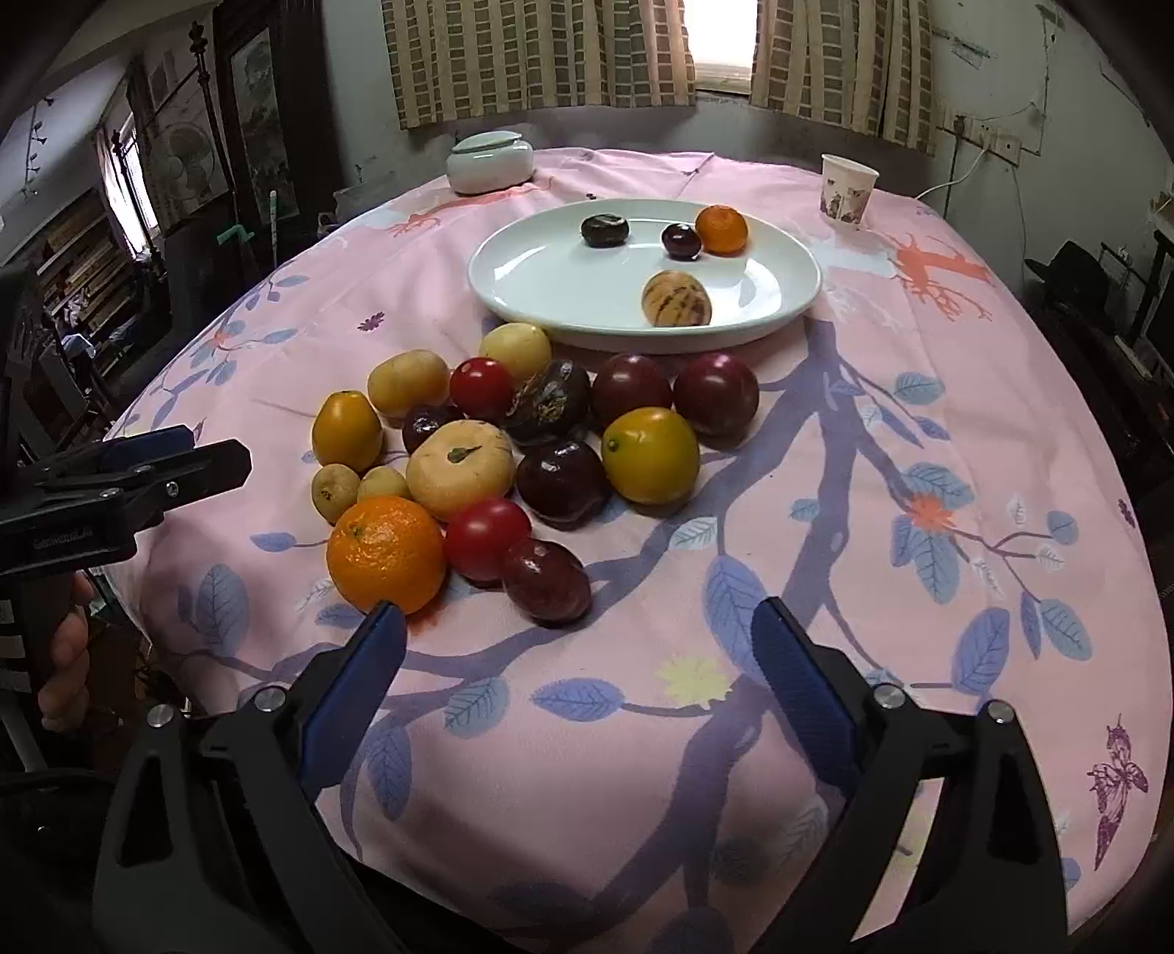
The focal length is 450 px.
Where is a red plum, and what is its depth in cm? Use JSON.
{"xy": [547, 579], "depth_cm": 14.1}
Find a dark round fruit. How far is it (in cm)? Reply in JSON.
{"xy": [604, 230], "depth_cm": 34.4}
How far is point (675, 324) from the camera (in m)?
0.239
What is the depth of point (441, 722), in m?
0.120
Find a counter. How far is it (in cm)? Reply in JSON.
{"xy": [917, 412], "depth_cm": 20.8}
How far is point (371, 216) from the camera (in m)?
0.538
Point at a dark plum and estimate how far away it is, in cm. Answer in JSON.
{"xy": [681, 241], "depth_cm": 31.9}
